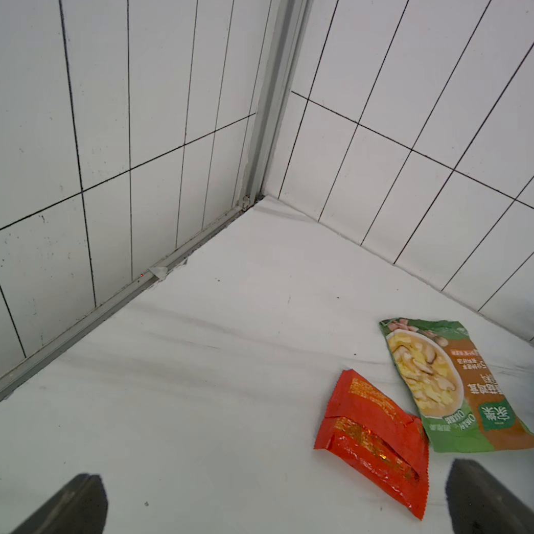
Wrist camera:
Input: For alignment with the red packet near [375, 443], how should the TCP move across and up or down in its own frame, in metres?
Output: 0.099 m right / 0.141 m down
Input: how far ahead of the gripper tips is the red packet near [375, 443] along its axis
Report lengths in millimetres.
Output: 133 mm
